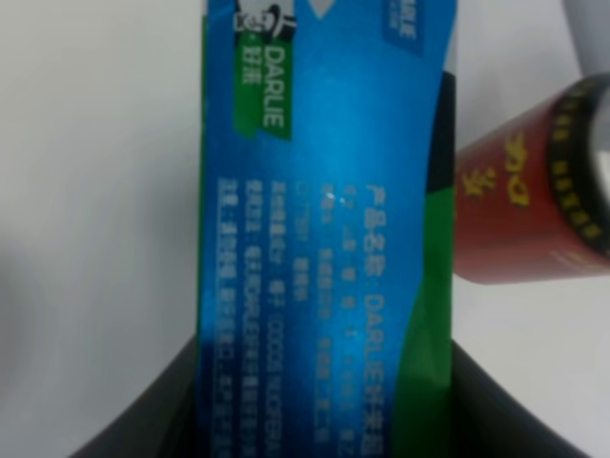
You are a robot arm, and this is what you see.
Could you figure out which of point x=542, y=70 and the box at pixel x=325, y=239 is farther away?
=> point x=542, y=70
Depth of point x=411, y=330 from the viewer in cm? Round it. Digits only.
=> 10
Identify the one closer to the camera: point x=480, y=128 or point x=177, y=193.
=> point x=177, y=193
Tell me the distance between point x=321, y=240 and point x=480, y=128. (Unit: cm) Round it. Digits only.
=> 22
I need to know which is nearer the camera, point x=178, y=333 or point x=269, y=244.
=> point x=269, y=244
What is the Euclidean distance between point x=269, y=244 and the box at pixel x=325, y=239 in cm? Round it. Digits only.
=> 1
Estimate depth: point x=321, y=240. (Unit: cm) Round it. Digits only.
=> 10
